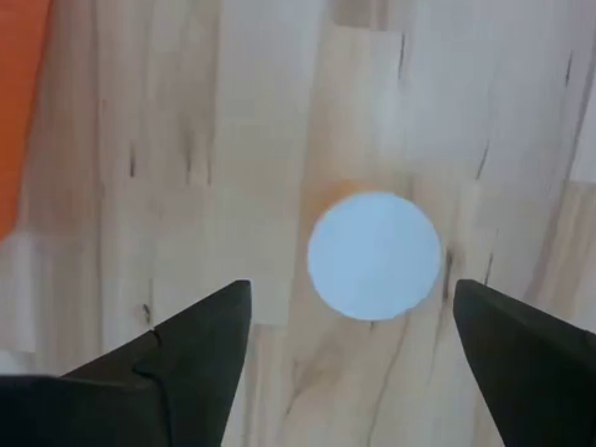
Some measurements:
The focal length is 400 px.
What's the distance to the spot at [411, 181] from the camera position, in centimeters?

19.4 centimeters.

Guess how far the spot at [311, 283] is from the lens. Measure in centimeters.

20.6 centimeters.

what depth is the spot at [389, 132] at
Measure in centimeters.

18.9 centimeters.

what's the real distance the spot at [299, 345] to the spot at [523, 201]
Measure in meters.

0.136 meters.

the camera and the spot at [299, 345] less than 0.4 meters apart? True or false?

True.

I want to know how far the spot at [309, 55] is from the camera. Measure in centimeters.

18.2 centimeters.

